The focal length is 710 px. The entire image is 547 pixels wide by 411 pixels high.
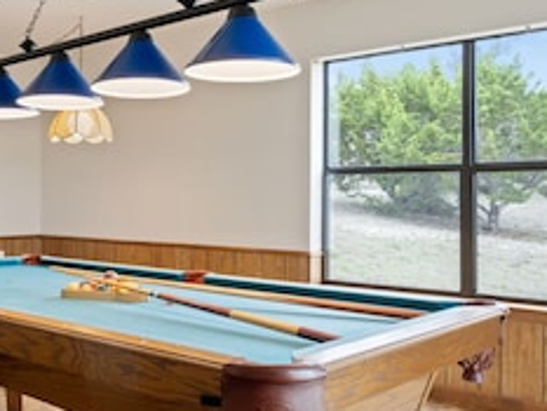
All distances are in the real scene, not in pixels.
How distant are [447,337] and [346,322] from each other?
0.29 m

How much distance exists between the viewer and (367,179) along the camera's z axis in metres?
5.05

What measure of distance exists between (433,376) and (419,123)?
2.61 meters

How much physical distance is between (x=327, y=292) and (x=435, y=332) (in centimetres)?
67

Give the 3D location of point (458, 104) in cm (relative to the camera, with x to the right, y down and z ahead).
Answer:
(105, -61, 473)

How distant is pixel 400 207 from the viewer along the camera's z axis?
4.93 m

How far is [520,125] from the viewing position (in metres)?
4.54

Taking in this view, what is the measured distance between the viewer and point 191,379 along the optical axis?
164cm

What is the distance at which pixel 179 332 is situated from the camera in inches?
81.8

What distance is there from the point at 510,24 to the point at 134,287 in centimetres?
278

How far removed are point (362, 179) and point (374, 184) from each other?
92mm

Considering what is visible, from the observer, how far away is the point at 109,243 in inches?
240

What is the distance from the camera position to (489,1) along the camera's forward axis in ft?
14.7

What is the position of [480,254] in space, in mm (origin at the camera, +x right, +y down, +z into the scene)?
(1138, 285, 4658)

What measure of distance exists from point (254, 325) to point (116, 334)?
1.73 ft

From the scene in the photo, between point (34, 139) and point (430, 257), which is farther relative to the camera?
point (34, 139)

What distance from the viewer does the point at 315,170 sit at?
5120 mm

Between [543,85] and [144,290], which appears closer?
[144,290]

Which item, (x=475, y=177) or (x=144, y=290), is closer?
(x=144, y=290)

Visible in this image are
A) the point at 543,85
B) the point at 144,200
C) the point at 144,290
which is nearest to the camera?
the point at 144,290

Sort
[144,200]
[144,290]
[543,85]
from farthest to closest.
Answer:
[144,200] → [543,85] → [144,290]

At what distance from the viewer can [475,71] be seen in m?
4.67

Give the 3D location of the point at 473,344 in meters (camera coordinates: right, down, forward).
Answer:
(0.57, 0.42, 2.41)
